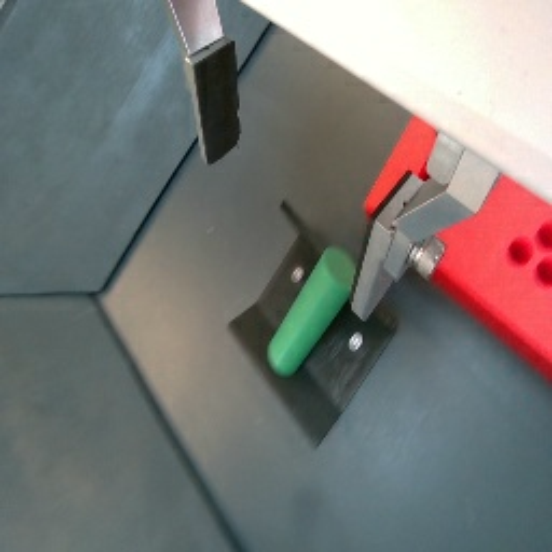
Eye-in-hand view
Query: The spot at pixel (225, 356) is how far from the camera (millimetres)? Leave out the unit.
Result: 368
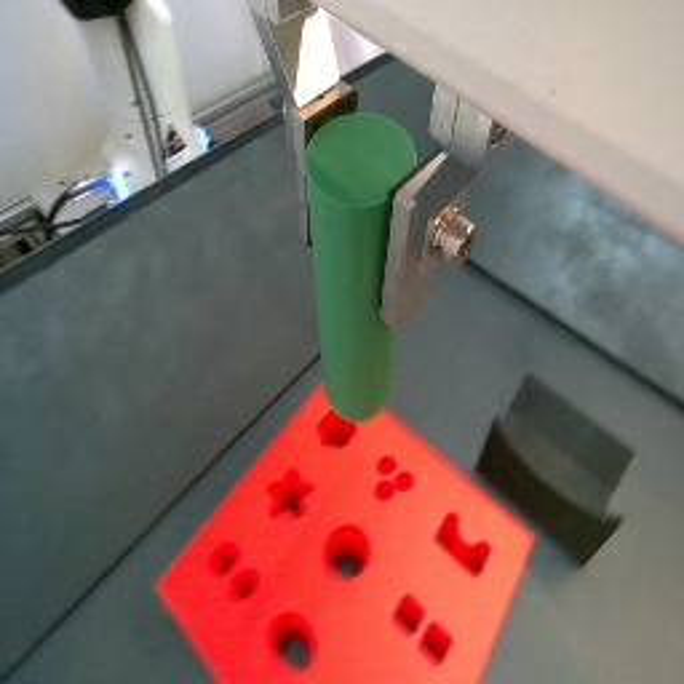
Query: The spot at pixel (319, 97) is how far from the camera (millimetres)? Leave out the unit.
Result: 132
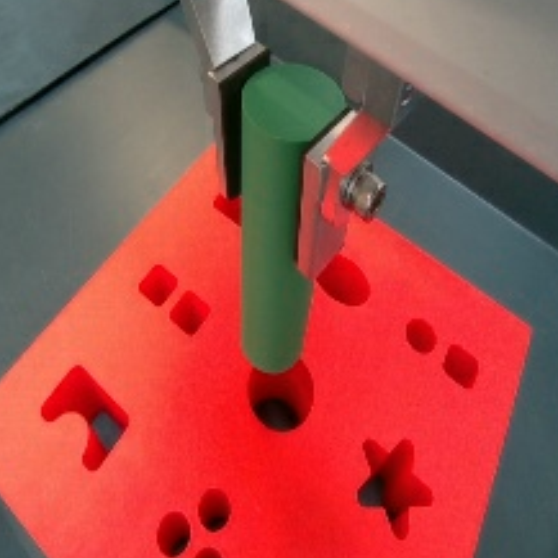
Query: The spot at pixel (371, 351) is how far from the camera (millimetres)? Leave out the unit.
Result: 231
